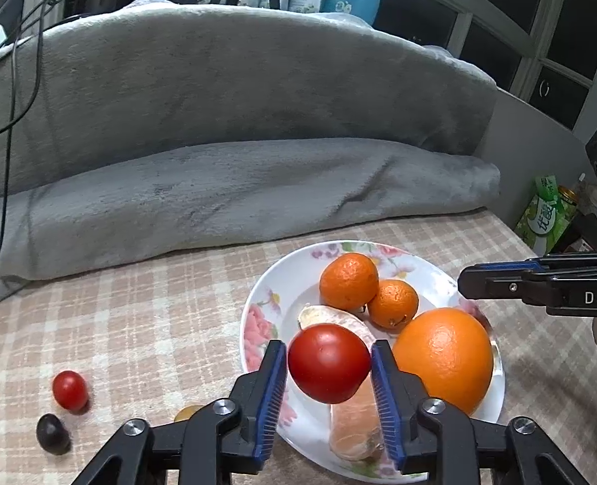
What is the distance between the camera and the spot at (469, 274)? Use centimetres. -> 17.1cm
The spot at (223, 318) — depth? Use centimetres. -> 21.3cm
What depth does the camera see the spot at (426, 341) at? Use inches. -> 5.8in
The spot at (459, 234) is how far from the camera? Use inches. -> 13.7in
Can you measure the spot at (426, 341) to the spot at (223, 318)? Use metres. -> 0.140m
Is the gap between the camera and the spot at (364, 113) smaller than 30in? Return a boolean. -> True
